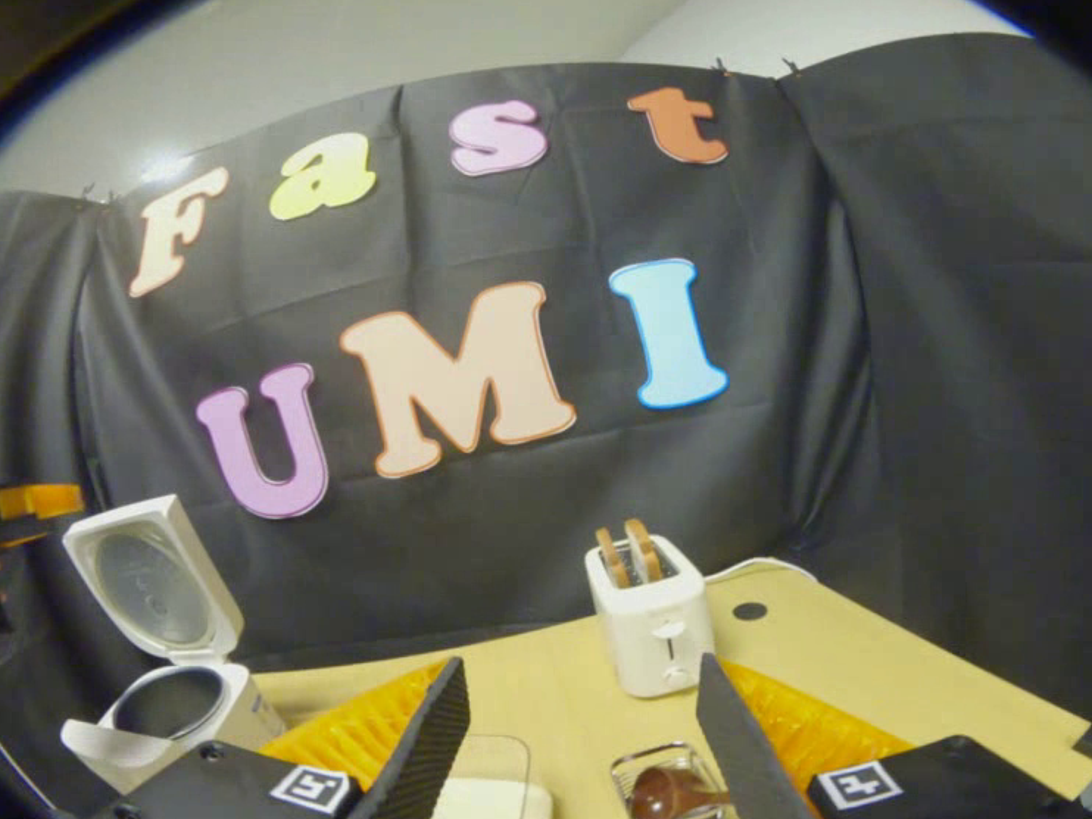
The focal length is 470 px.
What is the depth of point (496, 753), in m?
0.467
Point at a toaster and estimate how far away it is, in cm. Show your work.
Location: (651, 619)
Opposite edges: (602, 622), (704, 591)
Size in the image = √((704 - 602)² + (622 - 591)²) = 107 px
Actual size ≈ 12.4 cm
Distance from the camera = focal length × actual size / size in the image = 470 × 12.4 / 107 = 54.5 cm
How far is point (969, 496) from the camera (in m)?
0.709
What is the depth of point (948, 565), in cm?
76.9
